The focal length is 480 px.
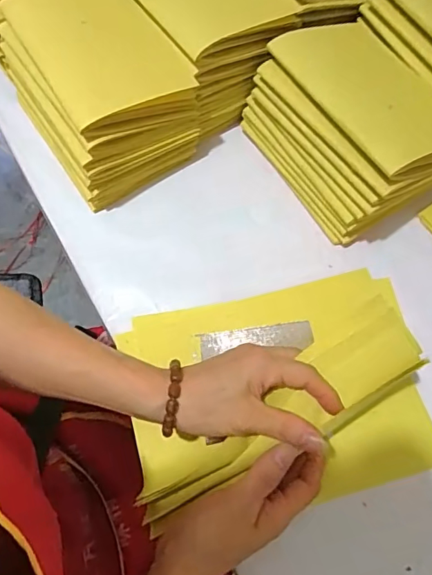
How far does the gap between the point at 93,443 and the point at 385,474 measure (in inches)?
10.23

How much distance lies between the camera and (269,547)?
38.1cm

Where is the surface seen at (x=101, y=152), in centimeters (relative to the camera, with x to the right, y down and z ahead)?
(-9.5, -11.2, 39.4)

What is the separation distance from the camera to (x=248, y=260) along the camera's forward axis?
0.449 m

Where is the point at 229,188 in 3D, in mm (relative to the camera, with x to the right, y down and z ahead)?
(13, -98, 474)

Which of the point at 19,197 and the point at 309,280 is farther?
the point at 19,197

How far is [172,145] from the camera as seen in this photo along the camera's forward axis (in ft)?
1.450

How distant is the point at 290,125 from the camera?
1.413 feet

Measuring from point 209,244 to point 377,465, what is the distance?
233mm

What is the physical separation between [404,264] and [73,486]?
35.1 cm

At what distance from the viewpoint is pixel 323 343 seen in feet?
1.181

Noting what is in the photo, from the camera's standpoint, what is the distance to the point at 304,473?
34.9cm

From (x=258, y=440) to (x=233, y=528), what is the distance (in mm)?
59

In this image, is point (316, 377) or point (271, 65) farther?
point (271, 65)

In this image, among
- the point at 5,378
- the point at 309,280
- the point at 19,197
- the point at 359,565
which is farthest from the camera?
the point at 19,197

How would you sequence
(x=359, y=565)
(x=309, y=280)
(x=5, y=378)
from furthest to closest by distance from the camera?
(x=309, y=280), (x=359, y=565), (x=5, y=378)

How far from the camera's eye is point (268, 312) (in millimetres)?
420

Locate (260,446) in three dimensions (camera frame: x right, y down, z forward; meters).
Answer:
(0.031, 0.110, 0.347)

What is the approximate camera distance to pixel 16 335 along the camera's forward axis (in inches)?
12.40

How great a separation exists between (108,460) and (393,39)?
1.555ft

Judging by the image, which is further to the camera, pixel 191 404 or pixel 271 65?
pixel 271 65

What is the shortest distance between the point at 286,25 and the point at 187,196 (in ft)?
0.578

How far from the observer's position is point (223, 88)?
437 millimetres
